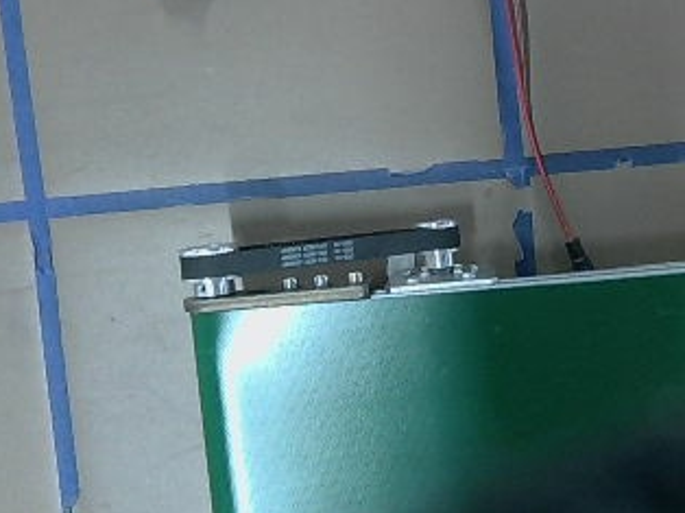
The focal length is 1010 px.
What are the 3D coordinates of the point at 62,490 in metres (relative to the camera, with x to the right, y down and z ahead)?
(-0.142, 0.118, 0.529)

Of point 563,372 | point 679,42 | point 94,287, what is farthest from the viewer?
point 94,287

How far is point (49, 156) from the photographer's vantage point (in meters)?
0.510

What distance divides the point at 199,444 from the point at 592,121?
254mm

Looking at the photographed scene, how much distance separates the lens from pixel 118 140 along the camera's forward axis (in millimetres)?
506

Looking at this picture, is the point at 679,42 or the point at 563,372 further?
the point at 679,42

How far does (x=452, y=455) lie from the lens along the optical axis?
0.438 m

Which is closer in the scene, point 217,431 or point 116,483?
point 217,431

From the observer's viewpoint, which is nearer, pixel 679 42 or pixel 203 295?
pixel 203 295

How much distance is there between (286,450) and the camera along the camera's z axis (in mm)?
445

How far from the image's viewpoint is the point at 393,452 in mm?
440

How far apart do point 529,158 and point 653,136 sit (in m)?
0.061

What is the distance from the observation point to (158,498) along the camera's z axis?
52.5 centimetres

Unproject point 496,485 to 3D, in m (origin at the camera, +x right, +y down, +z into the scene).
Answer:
(0.067, 0.099, 0.438)

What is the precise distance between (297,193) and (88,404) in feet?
0.496

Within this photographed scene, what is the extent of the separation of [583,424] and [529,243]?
0.101 meters

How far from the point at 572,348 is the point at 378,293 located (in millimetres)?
86

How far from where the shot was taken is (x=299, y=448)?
0.444 meters

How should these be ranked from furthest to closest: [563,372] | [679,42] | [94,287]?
[94,287], [679,42], [563,372]

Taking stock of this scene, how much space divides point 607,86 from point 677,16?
1.85 inches

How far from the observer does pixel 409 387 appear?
1.432 ft

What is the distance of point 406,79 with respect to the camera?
490 millimetres

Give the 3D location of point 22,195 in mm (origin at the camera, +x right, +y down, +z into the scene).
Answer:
(-158, -31, 513)
